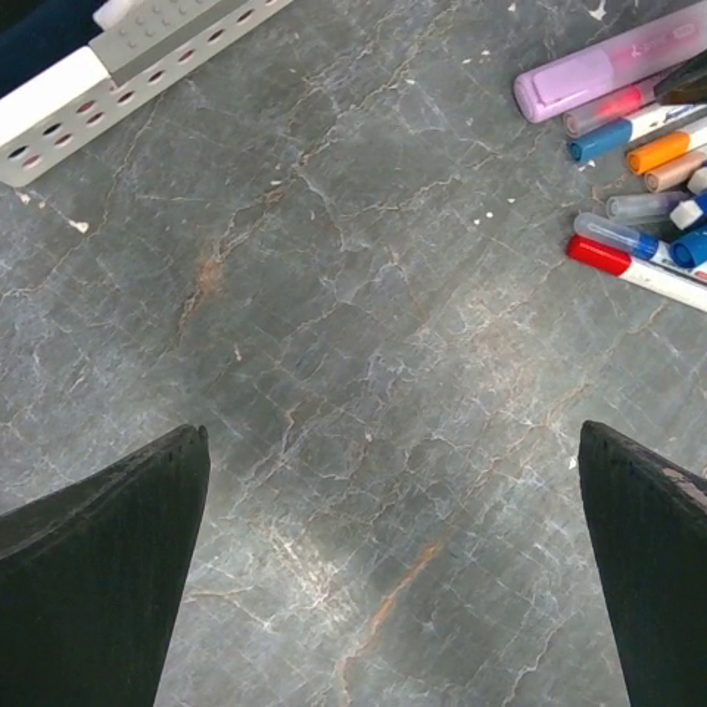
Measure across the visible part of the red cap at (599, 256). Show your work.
True span ≈ 3.3 cm
Edges: (568, 243), (628, 268)
Span in pixels = √((628 − 568)² + (268 − 243)²) = 65 px
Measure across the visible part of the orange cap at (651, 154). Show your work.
True span ≈ 3.5 cm
Edges: (628, 166), (690, 137)
Span in pixels = √((690 − 628)² + (166 − 137)²) = 68 px
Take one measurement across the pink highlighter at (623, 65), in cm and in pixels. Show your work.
True span ≈ 2.3 cm
Edges: (612, 38), (631, 83)
Span in pixels = √((631 − 612)² + (83 − 38)²) = 49 px
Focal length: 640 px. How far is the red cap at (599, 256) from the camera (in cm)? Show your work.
Distance = focal length × true span / span in pixels = 640 × 3.3 / 65 = 32.5 cm
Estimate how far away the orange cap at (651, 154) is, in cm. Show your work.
Distance = focal length × true span / span in pixels = 640 × 3.5 / 68 = 32.9 cm
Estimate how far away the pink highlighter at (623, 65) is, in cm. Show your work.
Distance = focal length × true span / span in pixels = 640 × 2.3 / 49 = 30.0 cm
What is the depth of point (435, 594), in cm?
31.3
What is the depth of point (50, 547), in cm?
8.1
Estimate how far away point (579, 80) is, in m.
0.301
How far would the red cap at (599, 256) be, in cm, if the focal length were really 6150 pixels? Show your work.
Distance = focal length × true span / span in pixels = 6150 × 3.3 / 65 = 312.2 cm
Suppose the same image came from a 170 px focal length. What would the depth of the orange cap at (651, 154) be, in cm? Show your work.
Distance = focal length × true span / span in pixels = 170 × 3.5 / 68 = 8.8 cm
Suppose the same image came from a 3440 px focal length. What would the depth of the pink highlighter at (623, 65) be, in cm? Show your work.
Distance = focal length × true span / span in pixels = 3440 × 2.3 / 49 = 161.5 cm
